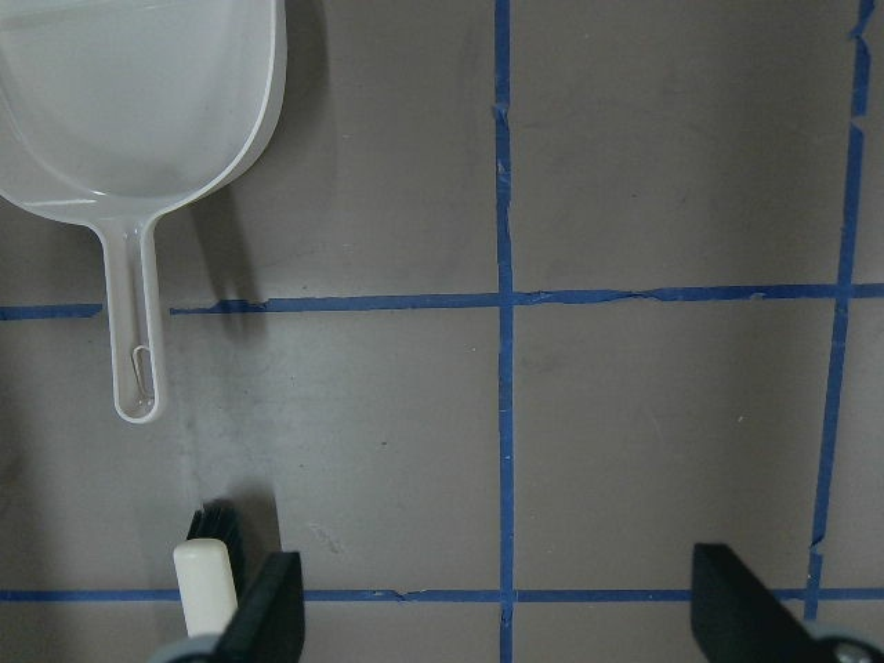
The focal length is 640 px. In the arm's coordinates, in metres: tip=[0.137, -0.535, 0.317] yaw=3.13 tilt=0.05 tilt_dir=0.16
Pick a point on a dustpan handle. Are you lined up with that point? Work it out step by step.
Dustpan handle: at (130, 256)
Where the gripper would land: (483, 358)
Error right in the image ≈ -0.222 m
Error up in the image ≈ 0.079 m
Image right, in the arm's axes = (cos(yaw), sin(yaw)) = (cos(3.13), sin(3.13)) = (-1.000, 0.012)
Image up, in the arm's axes = (-sin(yaw), cos(yaw)) = (-0.012, -1.000)
Move = error right × image right + error up × image up = -0.222 × (-1.000, 0.012) + 0.079 × (-0.012, -1.000) = (0.221, -0.082) m
Target = tip + move = (0.137, -0.535) + (0.221, -0.082) = (0.358, -0.617) m
Length of the move = √(0.221² + (-0.082)²) = 0.236 m
Lined up (within 0.02 m)? 0.236 ≥ 0.02, so no
